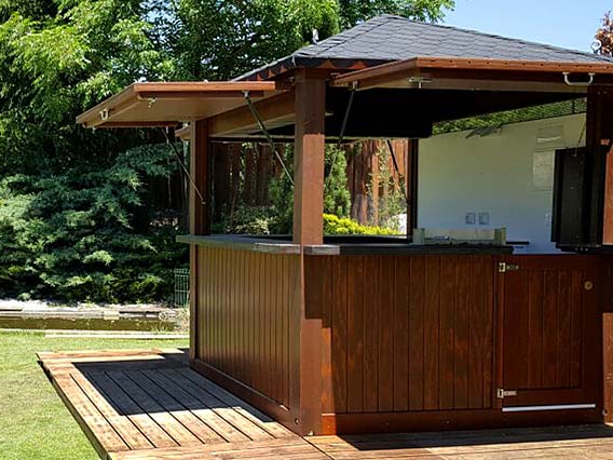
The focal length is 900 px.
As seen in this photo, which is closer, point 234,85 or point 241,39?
point 234,85

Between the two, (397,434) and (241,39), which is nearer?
(397,434)

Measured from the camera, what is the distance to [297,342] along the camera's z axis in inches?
206

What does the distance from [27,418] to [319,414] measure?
2170 mm

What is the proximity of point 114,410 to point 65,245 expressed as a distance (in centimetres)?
908

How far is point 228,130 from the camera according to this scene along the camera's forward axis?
22.0 ft

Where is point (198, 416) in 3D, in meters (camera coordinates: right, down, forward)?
(-0.69, 1.18, 5.72)

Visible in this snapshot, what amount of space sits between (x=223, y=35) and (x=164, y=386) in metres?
8.66

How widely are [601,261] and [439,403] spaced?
1.34 m

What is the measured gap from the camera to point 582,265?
553 cm

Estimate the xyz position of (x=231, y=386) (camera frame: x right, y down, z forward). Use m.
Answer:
(-0.54, 1.13, 6.50)

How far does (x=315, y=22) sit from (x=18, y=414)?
884cm

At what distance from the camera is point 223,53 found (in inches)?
569

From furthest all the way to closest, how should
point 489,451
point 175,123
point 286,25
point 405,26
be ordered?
1. point 286,25
2. point 175,123
3. point 405,26
4. point 489,451

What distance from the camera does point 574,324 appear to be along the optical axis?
5555mm

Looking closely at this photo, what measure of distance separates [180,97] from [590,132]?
2518mm

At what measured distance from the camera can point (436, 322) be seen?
535 centimetres

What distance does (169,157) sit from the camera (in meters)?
14.7

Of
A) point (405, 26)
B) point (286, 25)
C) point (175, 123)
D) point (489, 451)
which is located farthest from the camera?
point (286, 25)

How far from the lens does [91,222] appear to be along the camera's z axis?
14.1m

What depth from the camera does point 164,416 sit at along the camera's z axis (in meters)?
5.70

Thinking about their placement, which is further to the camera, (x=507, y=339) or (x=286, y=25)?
(x=286, y=25)

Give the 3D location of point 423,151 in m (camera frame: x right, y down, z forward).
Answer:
(1.02, -0.68, 7.88)
